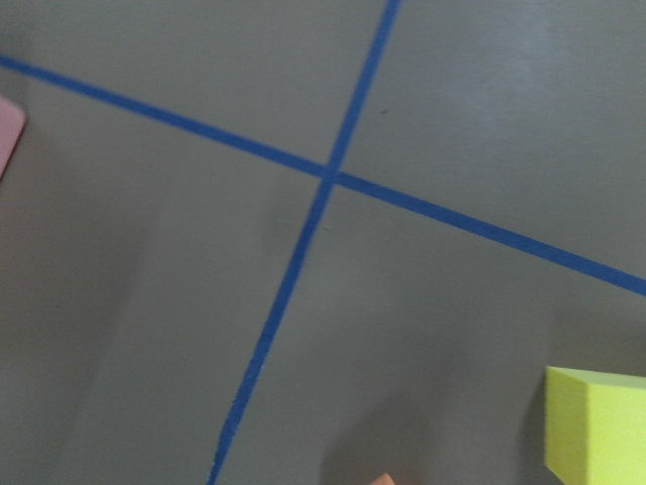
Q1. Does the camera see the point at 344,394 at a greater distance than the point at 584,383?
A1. yep

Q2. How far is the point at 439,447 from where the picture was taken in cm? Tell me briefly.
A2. Close to 30.9 cm.

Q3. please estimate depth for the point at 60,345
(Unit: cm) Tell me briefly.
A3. The point at 60,345 sits about 34.6 cm away.

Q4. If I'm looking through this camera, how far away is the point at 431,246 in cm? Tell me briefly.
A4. Looks like 32.1 cm.

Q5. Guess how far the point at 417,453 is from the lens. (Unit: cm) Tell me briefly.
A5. Its depth is about 31.1 cm.

